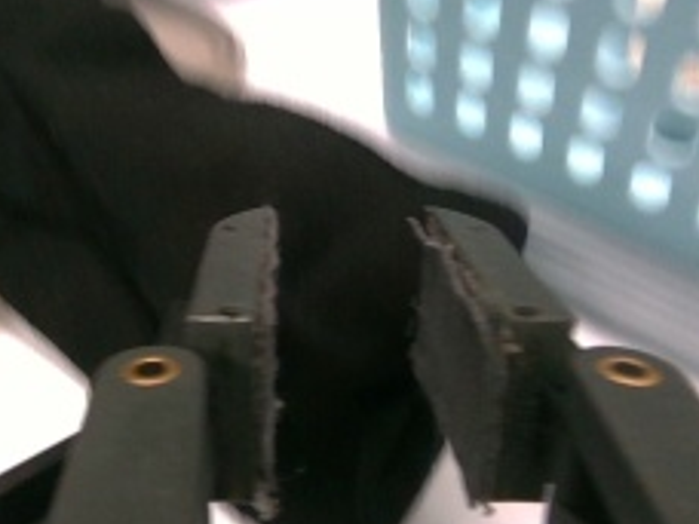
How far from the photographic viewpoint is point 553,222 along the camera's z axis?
176 mm

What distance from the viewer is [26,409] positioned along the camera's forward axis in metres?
0.150

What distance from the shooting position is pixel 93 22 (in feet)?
0.592

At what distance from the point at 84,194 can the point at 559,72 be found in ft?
0.376

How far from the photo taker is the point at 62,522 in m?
0.049

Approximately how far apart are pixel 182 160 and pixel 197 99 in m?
0.020

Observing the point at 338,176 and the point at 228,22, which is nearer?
the point at 338,176

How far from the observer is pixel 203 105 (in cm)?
15.9

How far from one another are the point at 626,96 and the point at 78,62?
0.136m

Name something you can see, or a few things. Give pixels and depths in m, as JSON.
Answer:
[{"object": "black sock", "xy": [22, 160], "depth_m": 0.162}]

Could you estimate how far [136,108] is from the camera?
0.159m

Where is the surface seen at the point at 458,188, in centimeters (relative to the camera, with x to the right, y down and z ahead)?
(2.4, -1.7, 15.2)

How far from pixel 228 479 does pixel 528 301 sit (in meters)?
0.040

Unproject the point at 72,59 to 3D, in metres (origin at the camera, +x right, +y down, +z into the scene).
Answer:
(-0.076, -0.056, 0.174)

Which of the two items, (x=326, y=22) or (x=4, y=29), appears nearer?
(x=4, y=29)

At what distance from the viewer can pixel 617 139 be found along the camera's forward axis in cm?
14.9

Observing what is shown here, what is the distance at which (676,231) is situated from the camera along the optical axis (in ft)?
0.520

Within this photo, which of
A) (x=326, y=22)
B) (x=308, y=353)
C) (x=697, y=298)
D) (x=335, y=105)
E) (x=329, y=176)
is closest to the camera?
(x=308, y=353)
